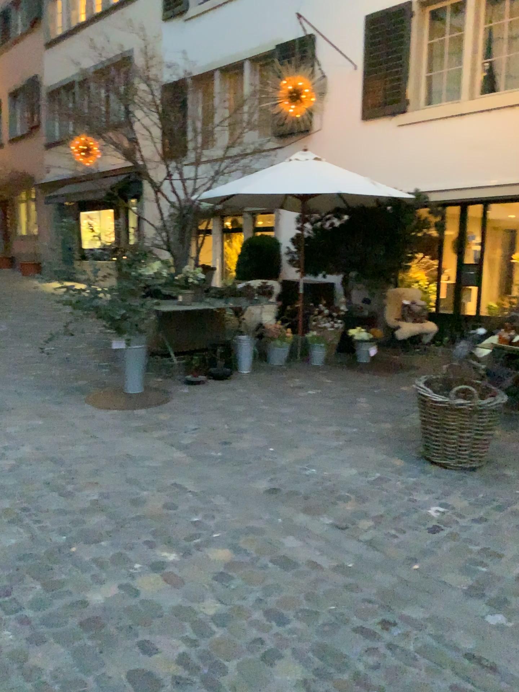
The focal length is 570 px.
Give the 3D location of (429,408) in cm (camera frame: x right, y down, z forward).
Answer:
(110, 45, 369)

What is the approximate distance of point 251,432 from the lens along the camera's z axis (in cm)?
420

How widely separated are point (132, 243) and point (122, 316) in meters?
0.68

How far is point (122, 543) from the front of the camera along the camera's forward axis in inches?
100

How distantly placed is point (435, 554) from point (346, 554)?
42 cm

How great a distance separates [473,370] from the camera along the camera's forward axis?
484 centimetres

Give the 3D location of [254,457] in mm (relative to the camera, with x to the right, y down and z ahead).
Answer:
(-28, 775, 3748)

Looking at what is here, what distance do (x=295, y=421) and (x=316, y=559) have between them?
6.46 feet

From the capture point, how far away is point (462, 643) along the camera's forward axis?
2.05 m

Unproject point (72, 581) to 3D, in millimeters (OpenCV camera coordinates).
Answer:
(-725, 949, 2240)

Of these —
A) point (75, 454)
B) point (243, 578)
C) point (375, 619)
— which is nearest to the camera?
point (375, 619)

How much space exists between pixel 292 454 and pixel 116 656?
6.91 ft

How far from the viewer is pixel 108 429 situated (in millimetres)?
4086

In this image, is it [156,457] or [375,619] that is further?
[156,457]

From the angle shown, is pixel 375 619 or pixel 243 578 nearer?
pixel 375 619

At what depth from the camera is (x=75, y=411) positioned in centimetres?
446

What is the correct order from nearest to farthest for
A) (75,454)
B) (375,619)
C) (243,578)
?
(375,619) < (243,578) < (75,454)

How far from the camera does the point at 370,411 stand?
486 centimetres

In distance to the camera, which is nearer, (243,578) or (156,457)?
(243,578)

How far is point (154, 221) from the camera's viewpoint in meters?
4.79

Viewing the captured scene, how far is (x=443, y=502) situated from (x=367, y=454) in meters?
0.74

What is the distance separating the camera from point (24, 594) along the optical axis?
214 centimetres

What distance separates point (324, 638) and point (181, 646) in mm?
496
